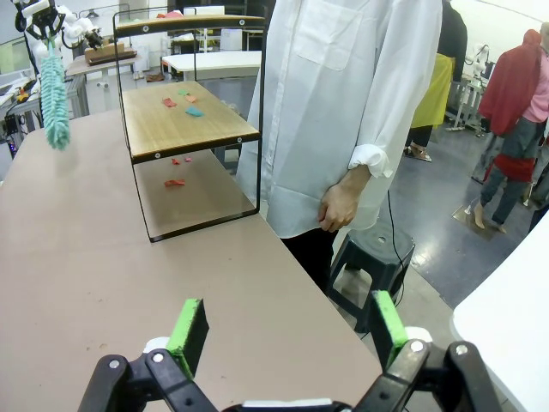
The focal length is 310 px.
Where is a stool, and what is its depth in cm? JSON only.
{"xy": [366, 249], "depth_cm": 123.1}
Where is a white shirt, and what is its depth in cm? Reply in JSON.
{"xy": [349, 64], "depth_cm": 54.6}
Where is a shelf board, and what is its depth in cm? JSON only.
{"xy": [190, 21], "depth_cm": 33.0}
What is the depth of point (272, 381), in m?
0.332
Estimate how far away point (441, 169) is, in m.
2.796
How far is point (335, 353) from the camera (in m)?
0.367
